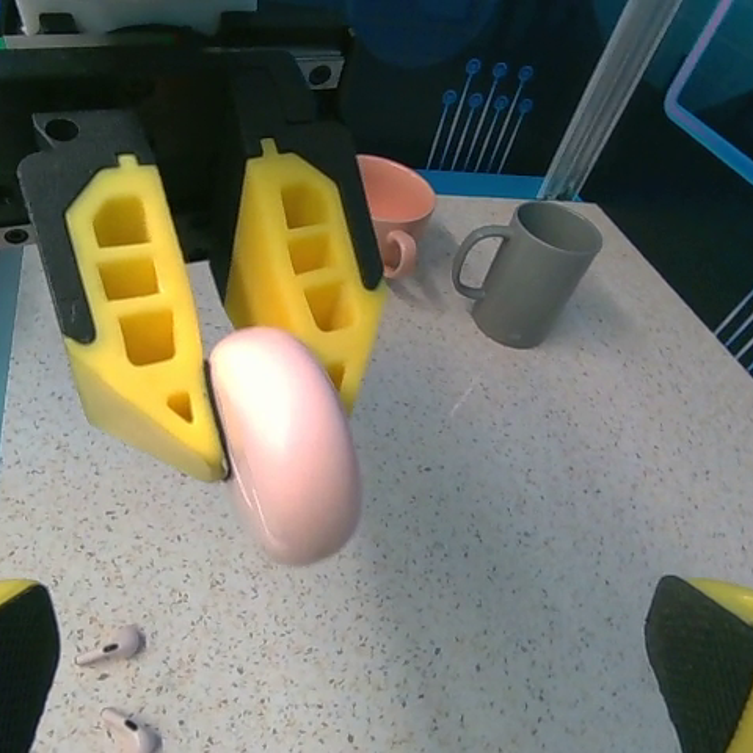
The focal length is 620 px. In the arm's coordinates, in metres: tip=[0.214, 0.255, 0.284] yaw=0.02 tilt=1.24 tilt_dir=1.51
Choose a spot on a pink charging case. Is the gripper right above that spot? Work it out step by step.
Pink charging case: pixel (286, 447)
Where the gripper would land: below the picture
Error right in the picture: about -0.012 m
Error up in the picture: about 0.026 m
Picture right, in the arm's axes = (cos(yaw), sin(yaw)) = (cos(0.02), sin(0.02)) = (1.000, 0.020)
Picture up, in the arm's axes = (-sin(yaw), cos(yaw)) = (-0.020, 1.000)
Move = error right * picture right + error up * picture up = -0.012 * (1.000, 0.020) + 0.026 * (-0.020, 1.000) = (-0.013, 0.026) m
Target = tip + move = (0.214, 0.255) + (-0.013, 0.026) = (0.201, 0.281) m
Distance to move = sqrt((-0.013)^2 + 0.026^2) = 0.029 m
Lined up (within 0.02 m)? 0.029 >= 0.02, so no
